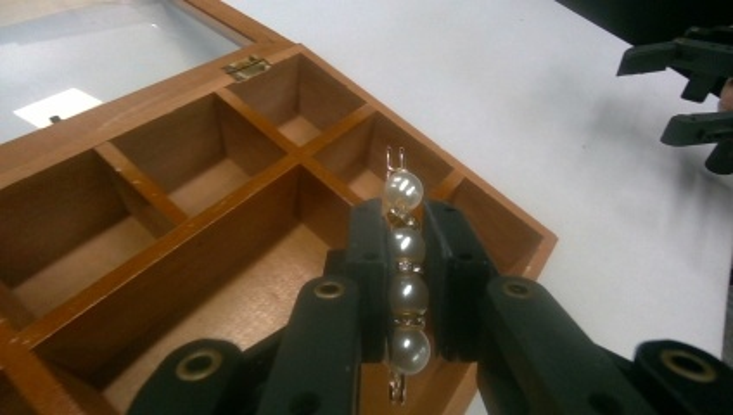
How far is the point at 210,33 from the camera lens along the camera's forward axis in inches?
11.46

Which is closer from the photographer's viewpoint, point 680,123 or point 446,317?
point 446,317

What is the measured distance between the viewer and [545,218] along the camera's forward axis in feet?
0.916

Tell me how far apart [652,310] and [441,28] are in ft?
1.025

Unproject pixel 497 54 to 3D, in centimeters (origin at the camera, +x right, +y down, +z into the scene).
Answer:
(13.5, -15.9, 38.8)

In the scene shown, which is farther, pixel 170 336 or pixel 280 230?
pixel 280 230

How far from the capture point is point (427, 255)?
9.3 cm

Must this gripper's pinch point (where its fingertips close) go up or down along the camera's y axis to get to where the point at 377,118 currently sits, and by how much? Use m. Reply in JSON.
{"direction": "up", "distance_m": 0.061}

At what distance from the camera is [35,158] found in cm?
15.3

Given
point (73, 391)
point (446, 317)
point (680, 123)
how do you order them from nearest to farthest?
point (446, 317), point (73, 391), point (680, 123)

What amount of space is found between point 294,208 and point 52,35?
0.210m

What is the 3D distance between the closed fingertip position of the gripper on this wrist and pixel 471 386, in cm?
7.7

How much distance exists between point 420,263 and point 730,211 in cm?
41.3

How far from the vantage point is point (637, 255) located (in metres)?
0.284

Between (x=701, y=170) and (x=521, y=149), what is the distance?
0.692ft

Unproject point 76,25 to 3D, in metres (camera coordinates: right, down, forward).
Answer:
(-0.203, -0.128, 0.260)

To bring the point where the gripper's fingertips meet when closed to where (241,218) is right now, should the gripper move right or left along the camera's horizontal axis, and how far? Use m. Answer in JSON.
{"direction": "left", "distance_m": 0.067}

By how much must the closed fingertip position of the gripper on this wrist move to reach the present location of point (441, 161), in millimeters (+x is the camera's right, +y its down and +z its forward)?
(33, -34, 99)

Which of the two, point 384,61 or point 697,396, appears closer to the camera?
point 697,396

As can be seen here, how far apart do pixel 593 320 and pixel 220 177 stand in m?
0.253

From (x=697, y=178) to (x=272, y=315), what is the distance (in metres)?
0.416

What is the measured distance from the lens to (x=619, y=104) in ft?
1.305

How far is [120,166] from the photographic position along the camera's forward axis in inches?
6.30

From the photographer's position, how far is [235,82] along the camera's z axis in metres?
0.205

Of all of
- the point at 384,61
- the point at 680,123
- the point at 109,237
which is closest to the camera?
the point at 109,237

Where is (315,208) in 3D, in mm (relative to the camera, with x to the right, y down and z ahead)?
(-27, 0, 201)

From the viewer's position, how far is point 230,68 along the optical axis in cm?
21.1
